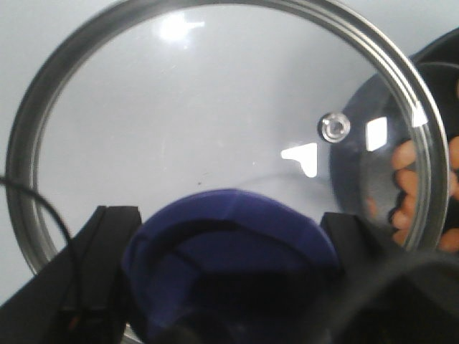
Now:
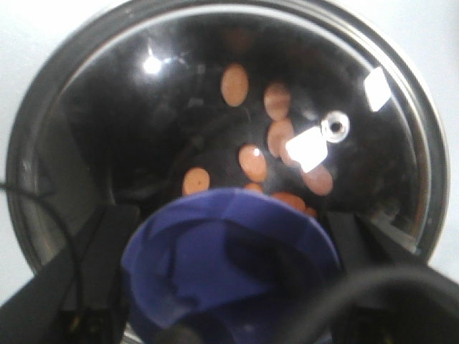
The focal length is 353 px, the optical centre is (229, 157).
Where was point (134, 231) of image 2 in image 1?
on the gripper
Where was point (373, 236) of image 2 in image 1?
on the gripper
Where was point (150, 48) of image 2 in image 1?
out of view
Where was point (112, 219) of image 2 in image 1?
on the gripper
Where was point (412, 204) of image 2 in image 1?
out of view
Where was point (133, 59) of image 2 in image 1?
out of view
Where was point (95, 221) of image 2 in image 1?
on the gripper
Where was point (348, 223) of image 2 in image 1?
on the gripper
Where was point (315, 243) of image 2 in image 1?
on the gripper
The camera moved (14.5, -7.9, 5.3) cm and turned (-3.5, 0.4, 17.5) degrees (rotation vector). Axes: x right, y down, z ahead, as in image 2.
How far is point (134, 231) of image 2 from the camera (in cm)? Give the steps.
Same point in image 1: it moves with the camera, so can't triangulate
Depth ≈ 7.2 cm
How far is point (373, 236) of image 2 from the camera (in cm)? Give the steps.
Same point in image 1: it moves with the camera, so can't triangulate
Depth ≈ 6.9 cm
